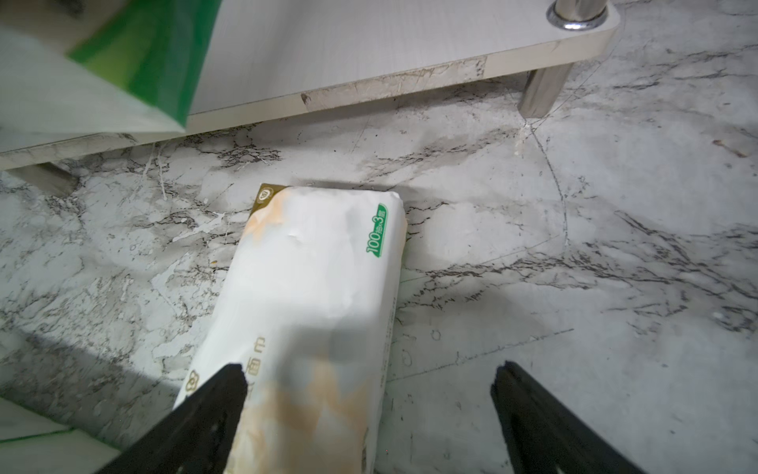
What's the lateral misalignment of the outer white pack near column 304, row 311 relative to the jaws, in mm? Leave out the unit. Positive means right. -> -31
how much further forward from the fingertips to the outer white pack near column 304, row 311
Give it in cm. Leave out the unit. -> 3.1
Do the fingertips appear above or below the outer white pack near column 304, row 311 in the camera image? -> below
